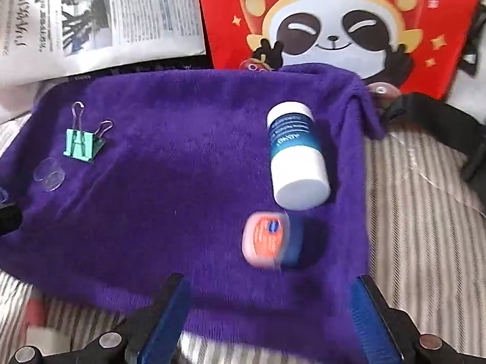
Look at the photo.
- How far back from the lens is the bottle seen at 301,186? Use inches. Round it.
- Around 7 in.
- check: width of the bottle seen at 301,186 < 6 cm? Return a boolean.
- True
